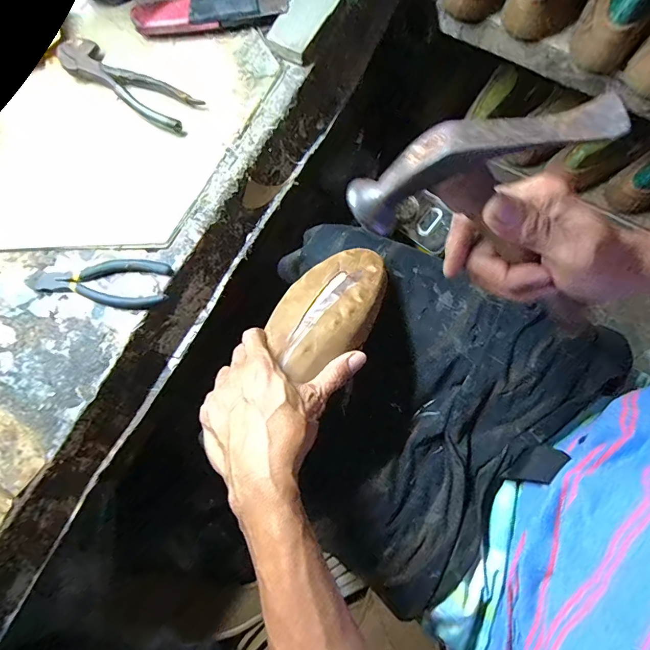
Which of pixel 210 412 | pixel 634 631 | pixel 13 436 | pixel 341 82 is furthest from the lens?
pixel 341 82

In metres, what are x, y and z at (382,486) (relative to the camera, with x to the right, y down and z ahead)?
(0.060, 0.168, 0.425)

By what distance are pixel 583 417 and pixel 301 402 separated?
278 millimetres

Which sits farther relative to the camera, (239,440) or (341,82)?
(341,82)

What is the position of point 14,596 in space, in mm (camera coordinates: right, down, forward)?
(-319, 279, 420)

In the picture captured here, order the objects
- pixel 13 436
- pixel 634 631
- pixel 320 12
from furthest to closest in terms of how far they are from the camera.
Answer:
1. pixel 320 12
2. pixel 13 436
3. pixel 634 631

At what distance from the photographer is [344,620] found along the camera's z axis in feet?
0.942

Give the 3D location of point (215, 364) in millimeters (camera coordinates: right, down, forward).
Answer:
(-211, 77, 789)

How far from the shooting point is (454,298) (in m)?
0.427

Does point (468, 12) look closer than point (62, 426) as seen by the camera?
No

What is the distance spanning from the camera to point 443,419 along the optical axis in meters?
0.448

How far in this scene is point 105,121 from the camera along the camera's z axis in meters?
0.472

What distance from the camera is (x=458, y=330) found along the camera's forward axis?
423mm

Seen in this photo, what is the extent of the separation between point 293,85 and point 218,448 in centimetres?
39.7

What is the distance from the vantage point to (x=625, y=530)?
0.294m

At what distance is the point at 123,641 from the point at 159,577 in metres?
0.101

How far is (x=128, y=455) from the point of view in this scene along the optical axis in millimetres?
677

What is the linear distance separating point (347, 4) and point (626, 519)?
0.578 meters

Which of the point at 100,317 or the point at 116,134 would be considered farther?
the point at 116,134

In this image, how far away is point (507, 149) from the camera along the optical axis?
208 mm

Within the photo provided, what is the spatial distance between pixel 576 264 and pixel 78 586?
776mm

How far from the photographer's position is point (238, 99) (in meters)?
0.460

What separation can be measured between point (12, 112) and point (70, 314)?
268 millimetres
